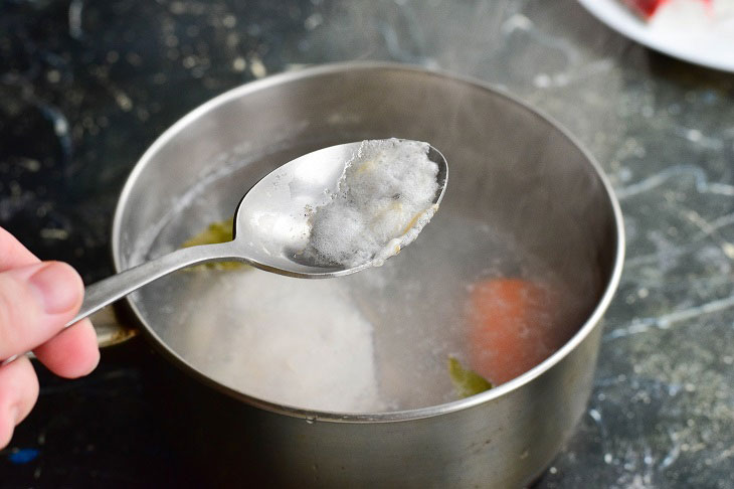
how far apart the spoon handle @ (149,274) and the metal spoon @ (259,226)
No need to be exact.
Answer: 5 cm
